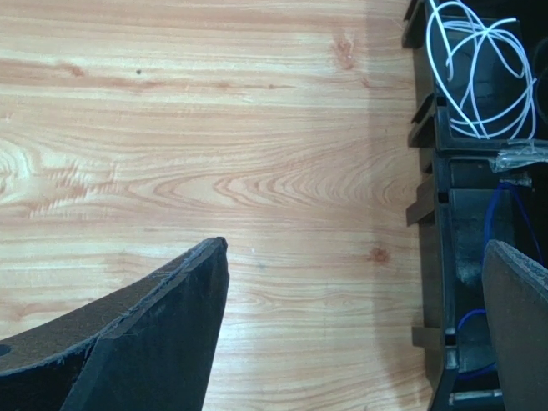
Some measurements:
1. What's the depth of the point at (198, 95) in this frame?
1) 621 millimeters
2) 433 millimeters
2
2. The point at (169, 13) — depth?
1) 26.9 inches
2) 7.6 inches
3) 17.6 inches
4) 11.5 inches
3
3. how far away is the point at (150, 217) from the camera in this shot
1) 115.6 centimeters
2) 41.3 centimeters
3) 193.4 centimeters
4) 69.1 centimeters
2
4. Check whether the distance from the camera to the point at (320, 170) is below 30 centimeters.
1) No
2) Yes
1
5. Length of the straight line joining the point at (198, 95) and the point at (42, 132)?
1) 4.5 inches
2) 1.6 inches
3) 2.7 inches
1
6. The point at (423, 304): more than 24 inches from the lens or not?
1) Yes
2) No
2
